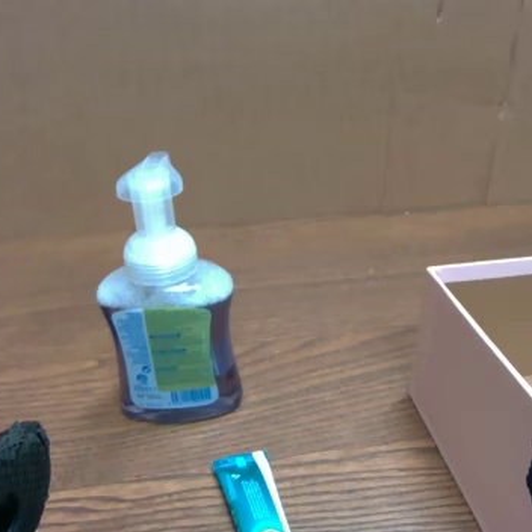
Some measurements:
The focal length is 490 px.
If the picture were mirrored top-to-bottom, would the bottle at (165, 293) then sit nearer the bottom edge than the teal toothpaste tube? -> Yes
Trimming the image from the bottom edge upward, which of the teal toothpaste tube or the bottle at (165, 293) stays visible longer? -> The bottle
